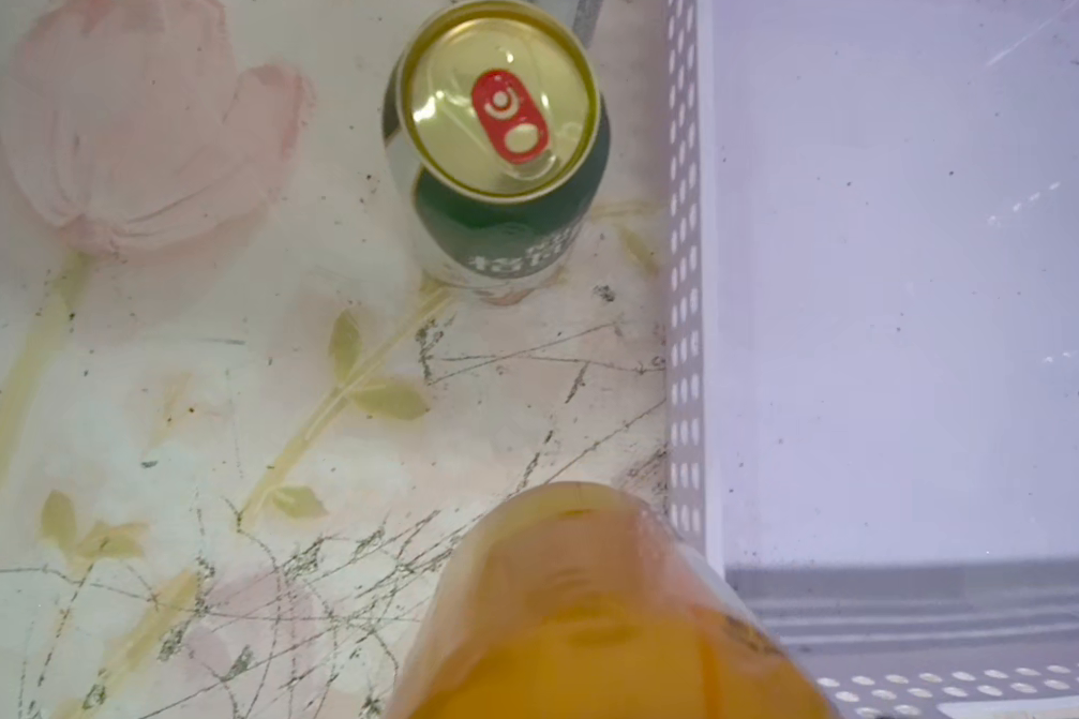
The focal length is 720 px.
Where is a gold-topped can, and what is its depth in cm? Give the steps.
Location: (493, 105)
Opposite edges: (396, 178), (606, 117)
Span in the image = √((606 − 396)² + (178 − 117)²) = 219 px
Real span ≈ 5.9 cm
Distance = focal length × real span ÷ span in the image = 720 × 5.9 ÷ 219 = 19.4 cm
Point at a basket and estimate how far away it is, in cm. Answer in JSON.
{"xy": [1015, 480], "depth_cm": 33.3}
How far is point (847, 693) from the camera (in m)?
0.273
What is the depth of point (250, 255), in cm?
28.7
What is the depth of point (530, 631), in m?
0.078
